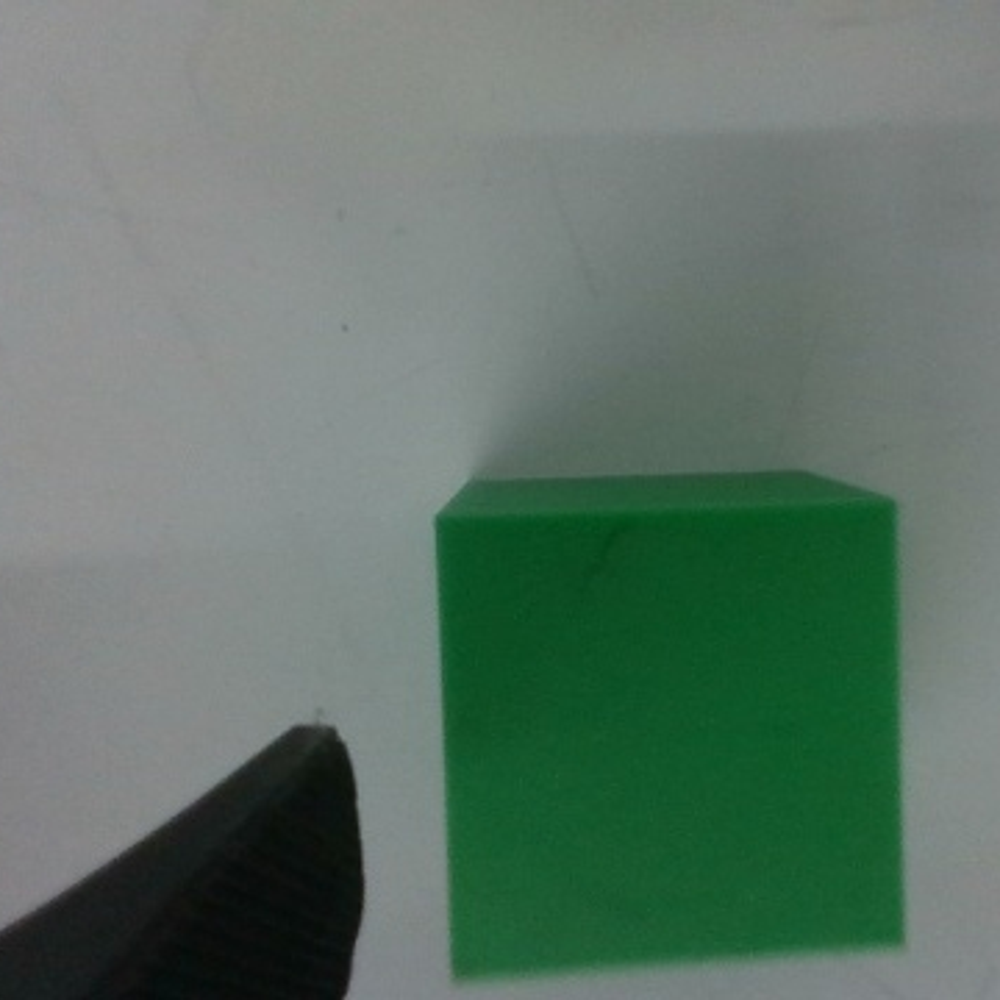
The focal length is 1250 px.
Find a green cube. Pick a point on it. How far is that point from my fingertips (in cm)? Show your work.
Where the fingertips would meet: pixel (740, 832), depth ≈ 11.9 cm
Green cube: pixel (673, 601), depth ≈ 13.7 cm
Ahead = object depth − fingertip depth = 13.7 − 11.9 = 1.8 cm
Right of the fingertips ≈ -0.6 cm
Down from the fingertips ≈ -2.0 cm
Straight-line distance = √(ahead² + right² + down²) = √(1.8² + (-0.6)² + (-2.0)²) = 2.8 cm
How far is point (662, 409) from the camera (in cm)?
17.7
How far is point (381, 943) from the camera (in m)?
0.183
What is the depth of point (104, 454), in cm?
16.9
